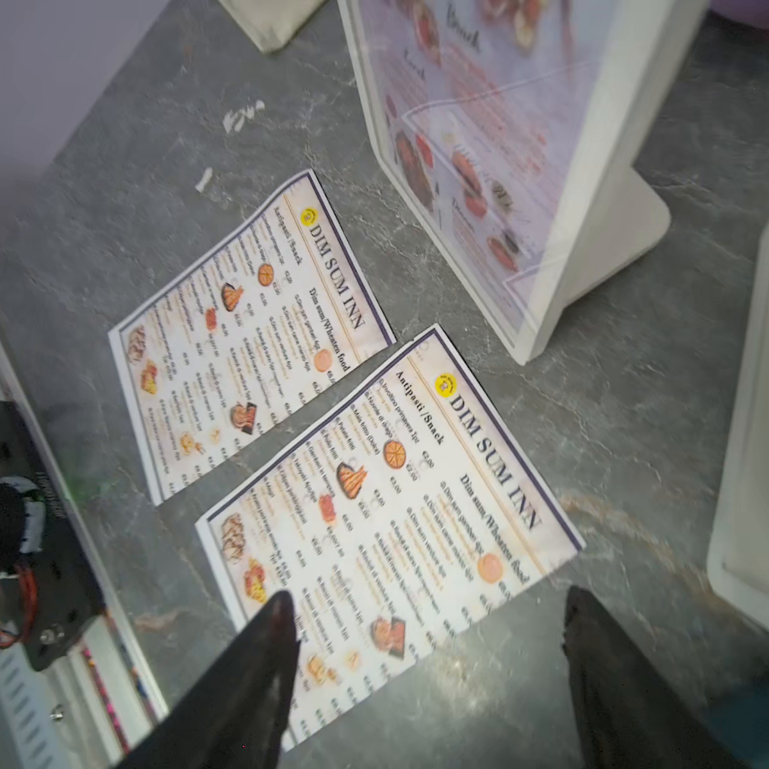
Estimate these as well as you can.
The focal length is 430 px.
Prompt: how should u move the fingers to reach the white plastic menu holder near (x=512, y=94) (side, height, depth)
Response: Right: 0.9in, up: 3.9in and forward: 3.3in.

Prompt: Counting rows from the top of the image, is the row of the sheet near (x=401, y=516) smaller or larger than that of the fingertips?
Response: Smaller.

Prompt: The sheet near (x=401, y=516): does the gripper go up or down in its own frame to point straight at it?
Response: Down.

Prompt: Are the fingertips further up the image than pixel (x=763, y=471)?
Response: No.

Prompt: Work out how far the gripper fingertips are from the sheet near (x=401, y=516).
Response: 6.3in.

